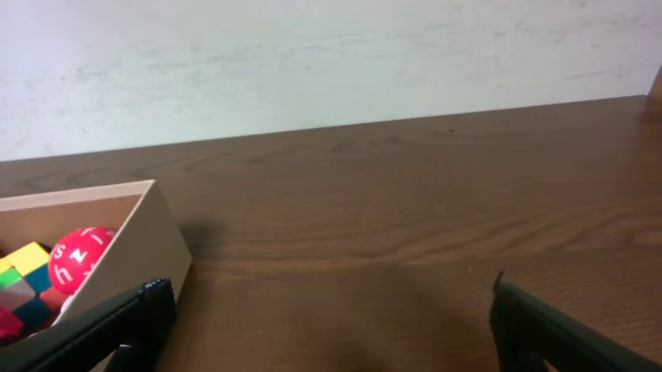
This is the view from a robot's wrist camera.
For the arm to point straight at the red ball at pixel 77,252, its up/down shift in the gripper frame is 9.6 cm down.
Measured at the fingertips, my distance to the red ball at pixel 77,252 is 28.0 cm.
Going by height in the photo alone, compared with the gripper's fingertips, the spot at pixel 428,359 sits lower.
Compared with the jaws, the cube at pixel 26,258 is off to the left.
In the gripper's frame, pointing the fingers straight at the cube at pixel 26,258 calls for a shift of 28.1 cm left and 12.0 cm down.
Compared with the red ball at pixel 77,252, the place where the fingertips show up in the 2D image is lower.
